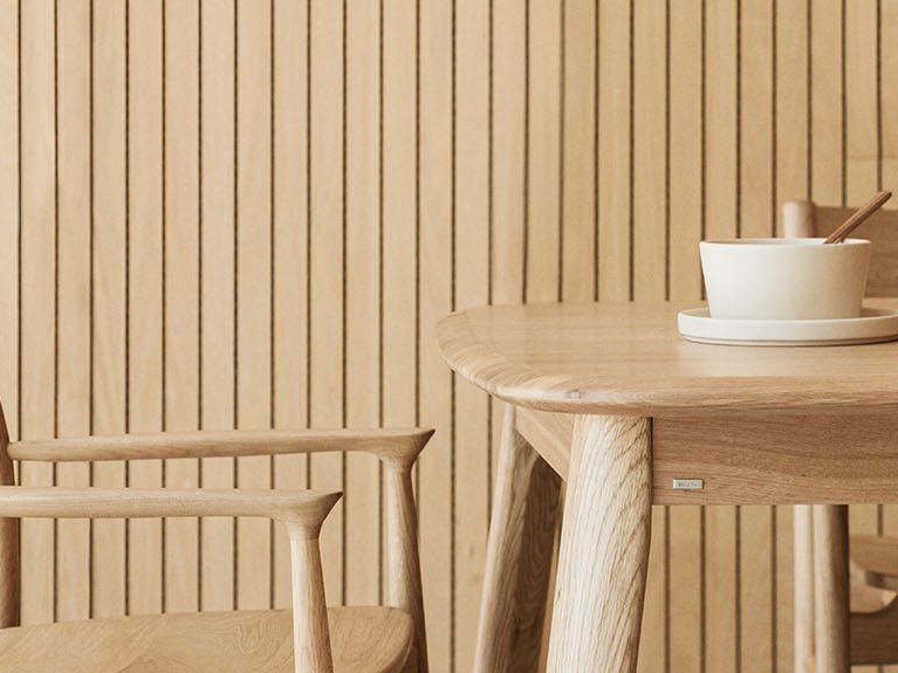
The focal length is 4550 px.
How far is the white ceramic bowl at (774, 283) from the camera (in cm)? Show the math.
Edge pixels: (703, 278), (866, 278)
Actual span across the line of sight ≈ 13.3 cm
Apparent span = 866 - 703 = 163 px
Distance = focal length × actual span / apparent span = 4550 × 13.3 / 163 = 371.3 cm
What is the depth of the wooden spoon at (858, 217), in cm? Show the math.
Edge pixels: (829, 244), (888, 191)
Actual span across the line of sight ≈ 6.7 cm
Apparent span = √((888 - 829)² + (244 - 191)²) = 79 px
Distance = focal length × actual span / apparent span = 4550 × 6.7 / 79 = 385.9 cm
